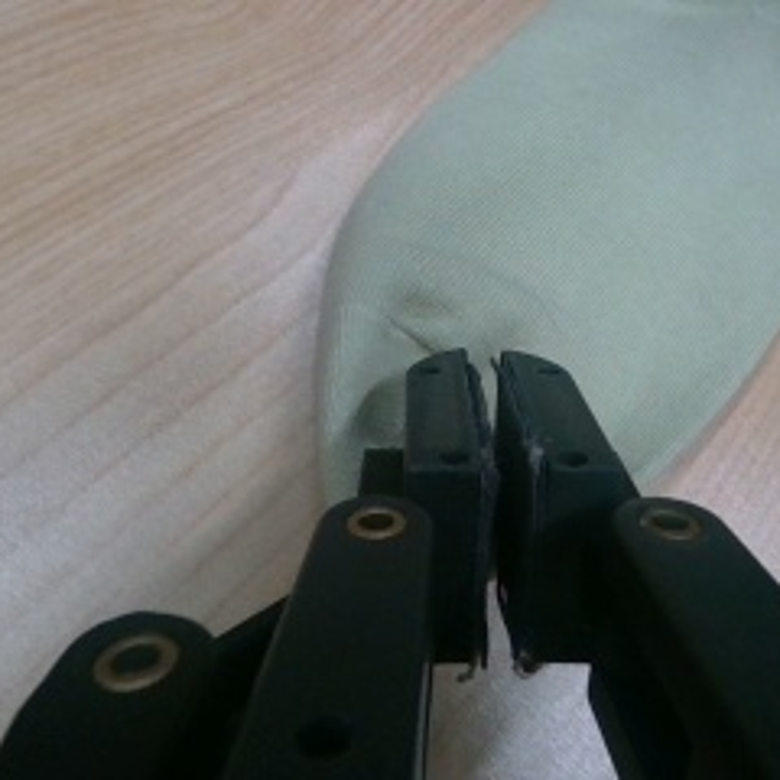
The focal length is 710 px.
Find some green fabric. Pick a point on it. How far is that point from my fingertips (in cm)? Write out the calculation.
Where the fingertips would meet: at (480, 431), depth ≈ 11.2 cm
Green fabric: at (599, 212), depth ≈ 11.8 cm
Forward = object depth − fingertip depth = 11.8 − 11.2 = 0.6 cm
Right of the fingertips ≈ 2.1 cm
Down from the fingertips ≈ -3.6 cm
Distance = √(forward² + right² + down²) = √(0.6² + 2.1² + (-3.6)²) = 4.2 cm
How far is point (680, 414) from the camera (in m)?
0.114
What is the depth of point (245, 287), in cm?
11.7
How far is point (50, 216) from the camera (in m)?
0.117
